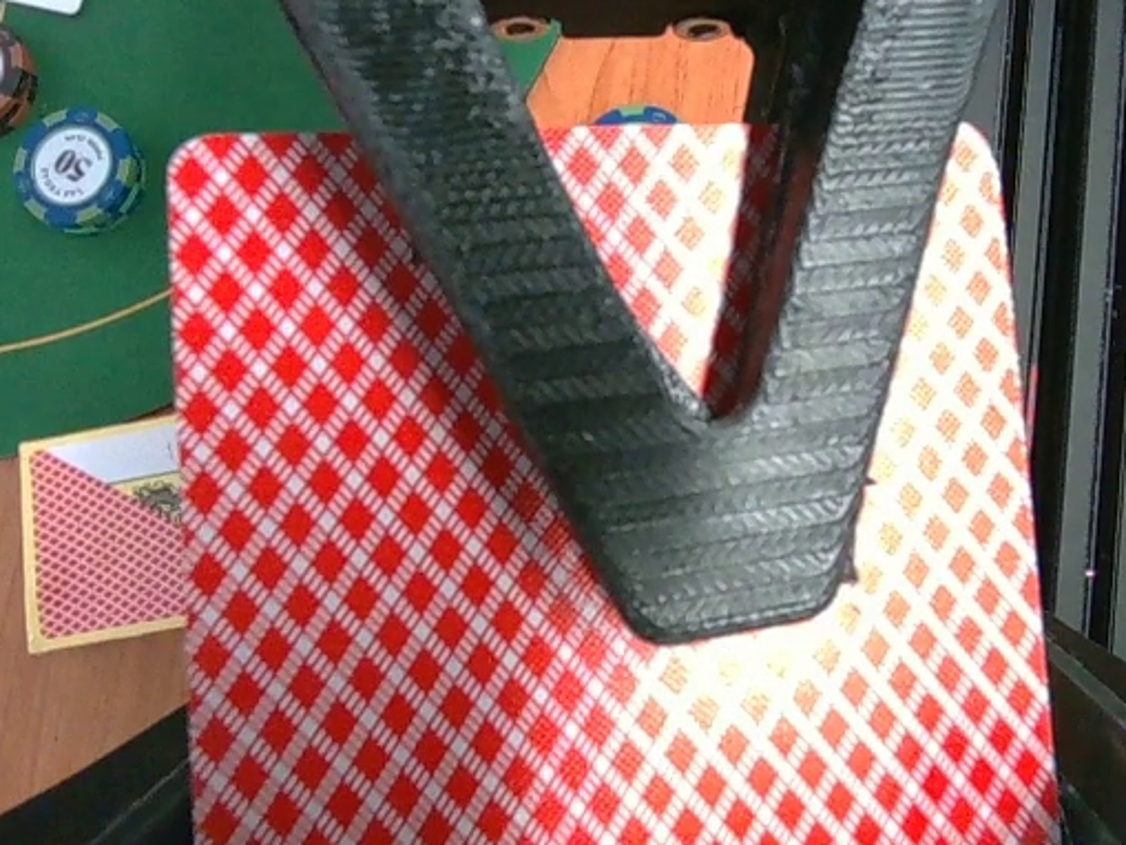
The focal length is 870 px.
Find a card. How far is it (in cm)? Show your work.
Pixel: (102, 540)
Opposite edges: (93, 431), (109, 638)
Size in the image = √((109 − 93)² + (638 − 431)²) = 208 px
Physical size ≈ 6.3 cm
Distance = focal length × physical size / size in the image = 870 × 6.3 / 208 = 26.4 cm
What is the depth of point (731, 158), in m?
0.07
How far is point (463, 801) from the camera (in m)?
0.06
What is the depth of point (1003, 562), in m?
0.07
